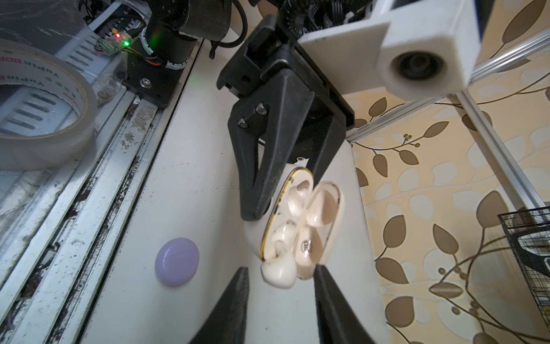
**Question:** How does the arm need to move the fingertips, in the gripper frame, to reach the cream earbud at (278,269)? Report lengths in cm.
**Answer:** Left: 0.1 cm, then up: 0.4 cm, then forward: 0.1 cm.

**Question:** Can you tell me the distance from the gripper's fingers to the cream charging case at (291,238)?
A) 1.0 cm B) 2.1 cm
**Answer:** B

